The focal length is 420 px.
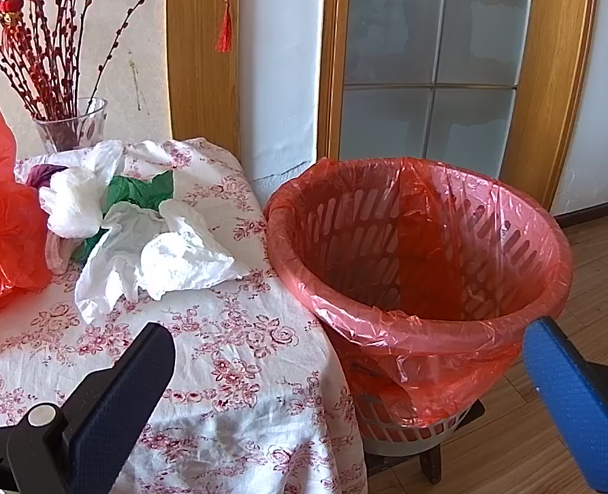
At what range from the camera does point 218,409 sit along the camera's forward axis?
229 millimetres

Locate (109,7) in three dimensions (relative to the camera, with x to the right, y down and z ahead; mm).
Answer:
(-430, -491, 719)

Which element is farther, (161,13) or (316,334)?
(161,13)

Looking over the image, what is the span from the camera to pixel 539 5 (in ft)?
4.036

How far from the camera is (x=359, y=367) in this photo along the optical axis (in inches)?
11.66

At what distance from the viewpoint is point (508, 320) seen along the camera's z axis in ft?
0.863

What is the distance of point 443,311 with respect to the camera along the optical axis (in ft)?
1.744

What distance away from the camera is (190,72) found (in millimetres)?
845

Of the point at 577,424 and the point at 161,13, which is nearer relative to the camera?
the point at 577,424

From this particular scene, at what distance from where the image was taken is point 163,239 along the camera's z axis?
30.6 cm

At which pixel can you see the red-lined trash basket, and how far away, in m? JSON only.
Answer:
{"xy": [419, 252], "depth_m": 0.513}

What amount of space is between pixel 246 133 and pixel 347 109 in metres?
0.511

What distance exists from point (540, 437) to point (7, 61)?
4.415ft

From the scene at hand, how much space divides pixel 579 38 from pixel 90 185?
1.549 m

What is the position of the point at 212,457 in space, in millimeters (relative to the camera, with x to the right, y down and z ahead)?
(-64, 142, 253)

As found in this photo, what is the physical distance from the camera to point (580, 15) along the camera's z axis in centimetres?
106.9

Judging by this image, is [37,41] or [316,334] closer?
[316,334]

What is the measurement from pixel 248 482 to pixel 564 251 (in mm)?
330
